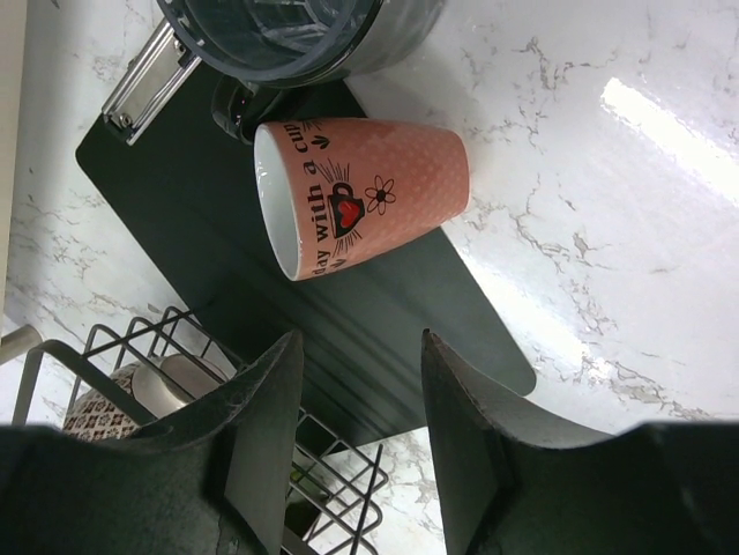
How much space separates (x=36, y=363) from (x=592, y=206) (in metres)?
0.327

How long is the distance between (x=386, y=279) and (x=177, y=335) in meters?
0.208

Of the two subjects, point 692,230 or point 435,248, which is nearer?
point 692,230

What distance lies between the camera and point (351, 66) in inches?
6.49

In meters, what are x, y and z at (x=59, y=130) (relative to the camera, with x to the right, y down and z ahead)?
(-0.234, -0.113, 0.339)

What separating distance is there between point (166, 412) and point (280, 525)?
0.197 m

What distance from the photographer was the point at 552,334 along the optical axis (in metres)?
0.258

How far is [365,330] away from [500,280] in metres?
0.098

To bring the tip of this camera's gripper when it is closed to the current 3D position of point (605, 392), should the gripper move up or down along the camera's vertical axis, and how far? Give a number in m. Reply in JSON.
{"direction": "down", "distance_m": 0.046}

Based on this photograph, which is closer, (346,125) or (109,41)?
(346,125)

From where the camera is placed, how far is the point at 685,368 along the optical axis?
0.781ft

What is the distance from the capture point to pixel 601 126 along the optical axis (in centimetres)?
20.7

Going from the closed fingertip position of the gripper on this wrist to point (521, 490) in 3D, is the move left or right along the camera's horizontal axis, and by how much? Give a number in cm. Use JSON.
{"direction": "right", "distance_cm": 2.0}

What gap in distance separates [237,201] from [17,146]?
0.215 metres

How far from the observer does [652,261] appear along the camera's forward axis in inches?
8.74

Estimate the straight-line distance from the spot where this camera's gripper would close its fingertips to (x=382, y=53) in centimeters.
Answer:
11.3

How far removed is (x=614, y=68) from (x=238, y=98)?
16.3 cm

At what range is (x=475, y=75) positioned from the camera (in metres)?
0.218

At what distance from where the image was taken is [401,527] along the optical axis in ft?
1.258

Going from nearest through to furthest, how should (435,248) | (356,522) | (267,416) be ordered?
(267,416)
(435,248)
(356,522)

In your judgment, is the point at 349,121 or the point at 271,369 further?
the point at 349,121

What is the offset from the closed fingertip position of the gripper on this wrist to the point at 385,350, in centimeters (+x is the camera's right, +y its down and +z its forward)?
(1.4, 2.8, 15.9)

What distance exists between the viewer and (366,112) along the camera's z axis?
24.5 centimetres

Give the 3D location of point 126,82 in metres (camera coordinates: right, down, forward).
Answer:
(-0.156, -0.127, 0.289)

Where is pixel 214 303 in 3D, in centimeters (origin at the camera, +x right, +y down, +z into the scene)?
(-11.9, 1.9, 35.2)

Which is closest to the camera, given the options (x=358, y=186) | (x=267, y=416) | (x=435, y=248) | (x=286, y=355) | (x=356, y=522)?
(x=267, y=416)

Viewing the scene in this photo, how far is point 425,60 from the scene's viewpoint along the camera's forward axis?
0.732 ft
